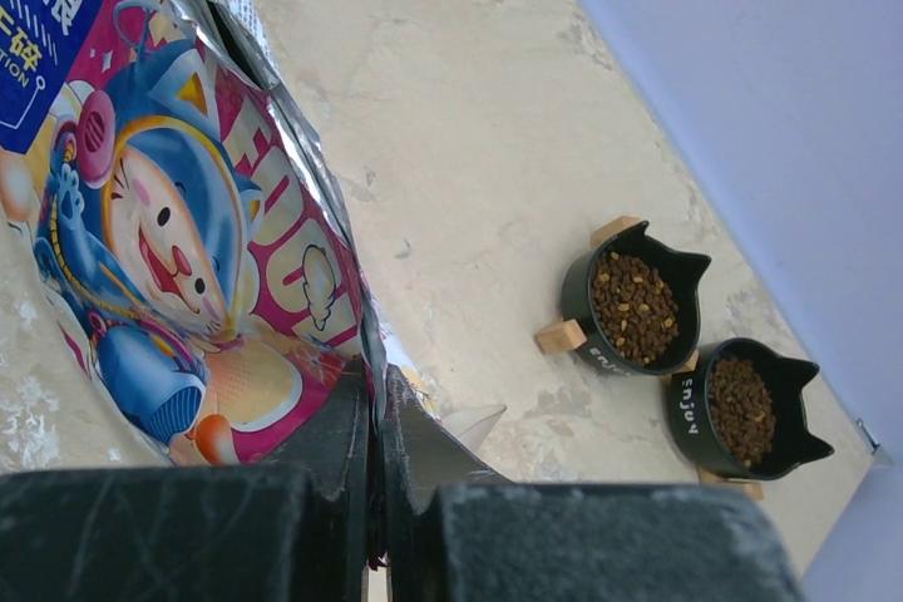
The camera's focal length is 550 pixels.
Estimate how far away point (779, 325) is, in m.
0.606
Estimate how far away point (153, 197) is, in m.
0.184
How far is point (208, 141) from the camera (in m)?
0.161
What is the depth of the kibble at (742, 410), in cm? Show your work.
Real size ≈ 9.7 cm
Edges: (742, 360), (742, 464)
Apparent size = 464 − 360 = 104 px
Distance = focal length × real size / apparent size = 550 × 9.7 / 104 = 51.3 cm
